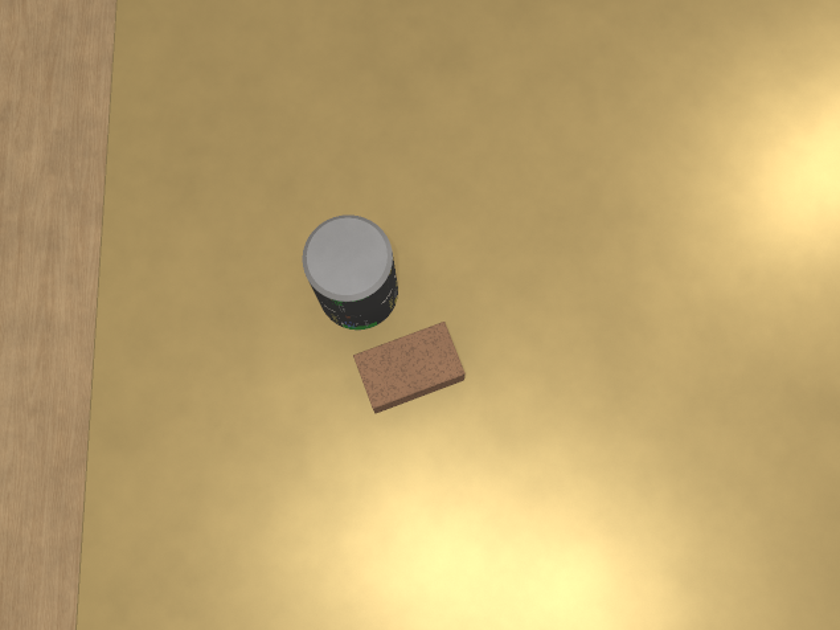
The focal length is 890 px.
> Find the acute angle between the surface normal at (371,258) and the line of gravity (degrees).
0°
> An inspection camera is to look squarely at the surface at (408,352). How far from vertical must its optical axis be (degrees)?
0°
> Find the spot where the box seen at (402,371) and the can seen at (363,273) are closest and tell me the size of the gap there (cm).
2.5 centimetres
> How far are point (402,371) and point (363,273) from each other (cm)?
10.5 centimetres
